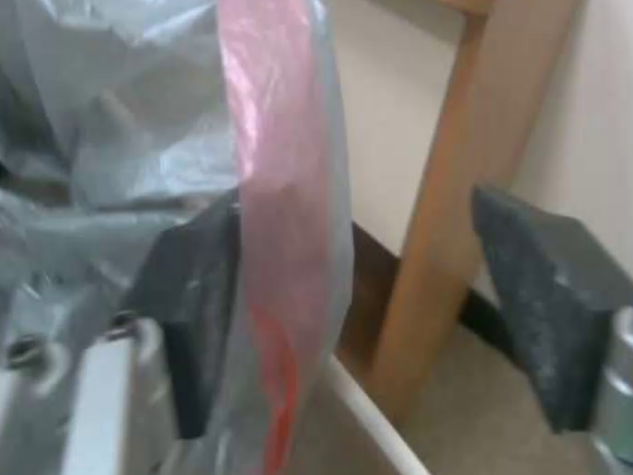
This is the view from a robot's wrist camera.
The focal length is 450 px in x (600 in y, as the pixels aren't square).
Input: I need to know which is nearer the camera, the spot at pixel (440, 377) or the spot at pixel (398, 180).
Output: the spot at pixel (398, 180)
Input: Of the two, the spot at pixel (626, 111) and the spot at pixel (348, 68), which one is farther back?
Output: the spot at pixel (626, 111)
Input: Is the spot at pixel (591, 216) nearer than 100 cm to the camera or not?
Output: yes
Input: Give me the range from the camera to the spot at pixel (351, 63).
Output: about 32.3 cm
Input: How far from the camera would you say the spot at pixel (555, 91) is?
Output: about 54.2 cm
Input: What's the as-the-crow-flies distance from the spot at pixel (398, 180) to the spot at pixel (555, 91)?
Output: about 33.5 cm
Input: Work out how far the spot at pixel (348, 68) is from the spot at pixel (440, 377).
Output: about 44.5 cm
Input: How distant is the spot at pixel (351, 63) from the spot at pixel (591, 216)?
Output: about 41.2 cm
